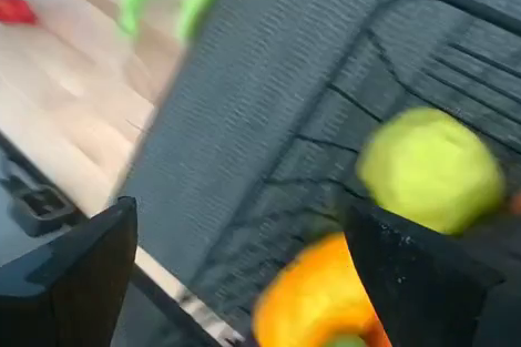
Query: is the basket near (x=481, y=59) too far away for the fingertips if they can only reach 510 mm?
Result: No
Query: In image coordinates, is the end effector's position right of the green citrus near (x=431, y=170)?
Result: No
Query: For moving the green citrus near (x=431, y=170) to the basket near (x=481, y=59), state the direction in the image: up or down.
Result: Up
